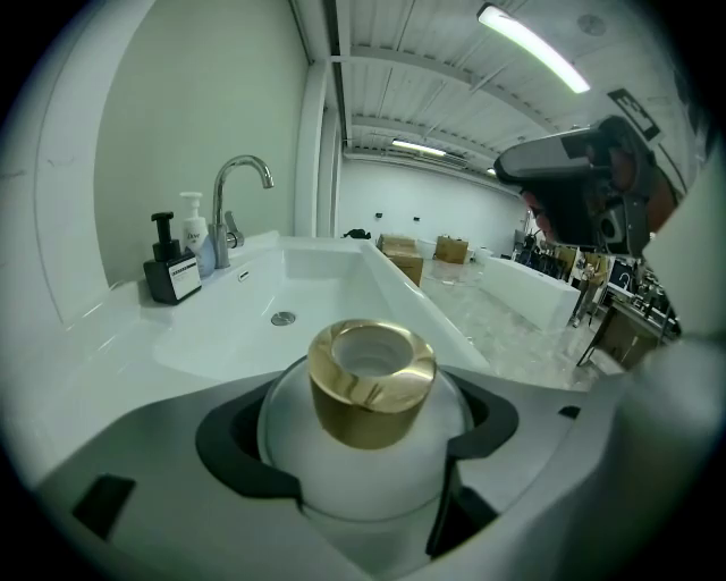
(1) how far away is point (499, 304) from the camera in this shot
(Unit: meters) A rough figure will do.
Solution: 2.24 meters
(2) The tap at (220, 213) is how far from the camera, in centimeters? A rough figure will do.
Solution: 32 centimeters
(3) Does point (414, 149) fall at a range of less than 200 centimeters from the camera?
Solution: no
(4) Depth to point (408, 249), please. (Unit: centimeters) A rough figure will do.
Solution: 265 centimeters
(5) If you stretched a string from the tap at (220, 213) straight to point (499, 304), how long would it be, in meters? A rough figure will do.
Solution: 3.15 meters
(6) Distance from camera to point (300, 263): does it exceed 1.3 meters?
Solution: no
